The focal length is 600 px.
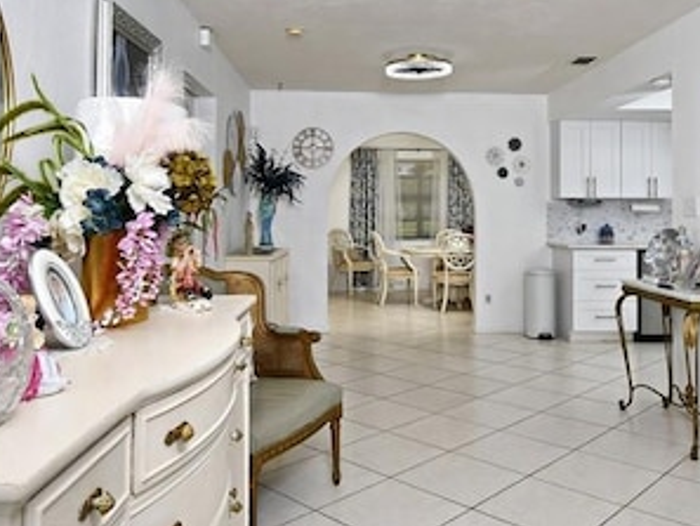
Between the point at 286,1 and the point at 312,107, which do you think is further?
the point at 312,107

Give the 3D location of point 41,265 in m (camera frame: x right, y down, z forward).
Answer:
(-0.63, 0.00, 1.28)

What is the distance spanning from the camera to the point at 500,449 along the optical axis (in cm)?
325

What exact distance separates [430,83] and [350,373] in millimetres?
2784

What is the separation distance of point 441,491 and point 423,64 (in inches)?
119

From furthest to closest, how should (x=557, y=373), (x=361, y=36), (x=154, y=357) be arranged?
(x=557, y=373) > (x=361, y=36) > (x=154, y=357)

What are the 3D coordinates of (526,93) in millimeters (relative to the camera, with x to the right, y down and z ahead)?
(1849, -1784, 5999)

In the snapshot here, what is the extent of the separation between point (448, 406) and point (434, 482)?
3.73ft

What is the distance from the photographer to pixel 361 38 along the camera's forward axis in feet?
13.4

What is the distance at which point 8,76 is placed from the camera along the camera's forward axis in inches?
62.7

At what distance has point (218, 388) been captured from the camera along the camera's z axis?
4.76ft

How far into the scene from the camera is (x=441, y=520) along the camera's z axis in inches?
99.8

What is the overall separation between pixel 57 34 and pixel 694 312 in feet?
10.3

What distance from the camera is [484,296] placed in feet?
20.5

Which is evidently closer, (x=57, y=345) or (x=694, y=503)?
(x=57, y=345)

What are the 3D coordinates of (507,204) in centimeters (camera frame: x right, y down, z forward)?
(167, -64, 619)

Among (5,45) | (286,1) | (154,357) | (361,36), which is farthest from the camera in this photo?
(361,36)

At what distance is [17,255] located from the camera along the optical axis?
131 centimetres

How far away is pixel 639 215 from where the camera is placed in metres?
6.25

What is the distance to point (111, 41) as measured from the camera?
7.53 ft

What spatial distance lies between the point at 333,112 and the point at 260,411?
415cm

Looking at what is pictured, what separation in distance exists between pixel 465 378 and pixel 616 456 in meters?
1.57

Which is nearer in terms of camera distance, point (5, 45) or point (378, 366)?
point (5, 45)
